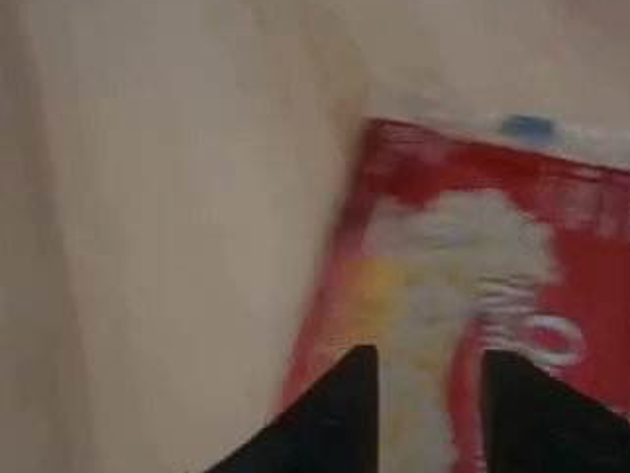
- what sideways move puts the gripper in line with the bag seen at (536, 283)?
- 1.6 inches to the right.
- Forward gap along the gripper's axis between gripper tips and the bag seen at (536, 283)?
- 3.7 inches.
